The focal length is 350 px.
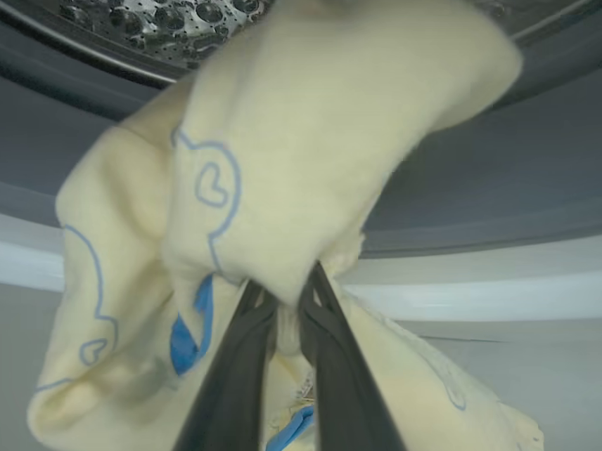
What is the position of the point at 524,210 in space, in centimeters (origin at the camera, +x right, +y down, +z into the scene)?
(8.6, -0.6, 13.4)

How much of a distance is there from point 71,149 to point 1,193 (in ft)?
0.12

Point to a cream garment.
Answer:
(297,145)

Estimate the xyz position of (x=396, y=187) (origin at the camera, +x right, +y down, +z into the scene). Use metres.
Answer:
(0.046, -0.019, 0.169)

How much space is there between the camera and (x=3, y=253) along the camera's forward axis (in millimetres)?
194

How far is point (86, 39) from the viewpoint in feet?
0.61

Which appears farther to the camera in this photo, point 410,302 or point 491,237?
point 410,302

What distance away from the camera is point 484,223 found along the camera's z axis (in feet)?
0.47

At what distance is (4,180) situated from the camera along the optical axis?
0.433 feet

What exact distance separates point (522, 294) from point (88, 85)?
0.27 meters

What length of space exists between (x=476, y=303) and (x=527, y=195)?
0.356 ft

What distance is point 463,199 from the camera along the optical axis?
150 mm

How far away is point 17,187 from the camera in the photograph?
13.5cm

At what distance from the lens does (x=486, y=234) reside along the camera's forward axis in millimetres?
144

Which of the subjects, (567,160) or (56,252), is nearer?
(567,160)

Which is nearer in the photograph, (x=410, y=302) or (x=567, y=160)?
(x=567, y=160)

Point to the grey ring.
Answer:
(543, 152)

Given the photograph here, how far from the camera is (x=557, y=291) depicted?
0.633 feet

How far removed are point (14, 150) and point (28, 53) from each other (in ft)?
0.19
